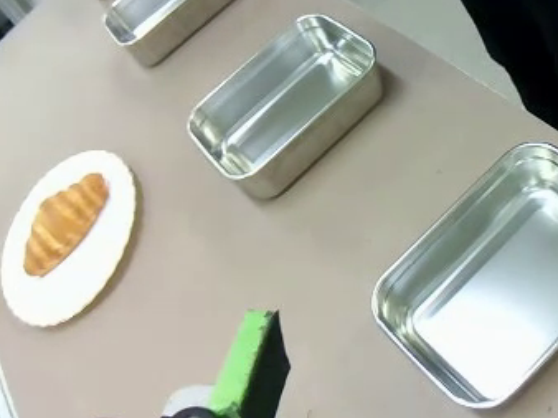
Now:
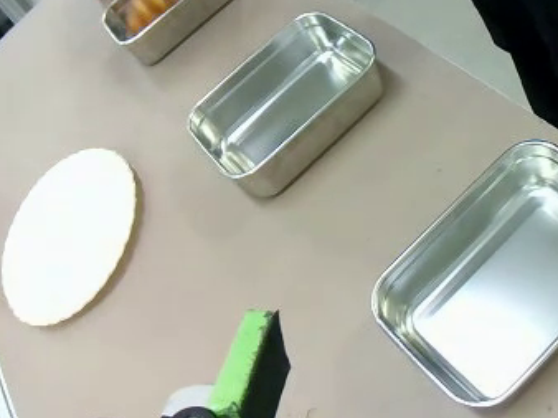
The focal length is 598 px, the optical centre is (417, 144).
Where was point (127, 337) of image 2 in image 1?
[128, 338]
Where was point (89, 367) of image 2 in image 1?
[90, 368]
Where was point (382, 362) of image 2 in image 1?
[382, 363]
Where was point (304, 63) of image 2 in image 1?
[305, 65]
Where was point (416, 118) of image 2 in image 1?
[416, 119]
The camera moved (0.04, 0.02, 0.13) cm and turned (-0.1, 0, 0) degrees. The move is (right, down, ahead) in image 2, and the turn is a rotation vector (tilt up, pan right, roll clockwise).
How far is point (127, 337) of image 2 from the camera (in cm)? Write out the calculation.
Match in image 1: (128, 338)
Lens distortion: too large to triangulate
Depth ≈ 50.7 cm
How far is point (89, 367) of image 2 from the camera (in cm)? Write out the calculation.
Match in image 1: (90, 368)
Lens distortion: too large to triangulate
Depth ≈ 49.7 cm
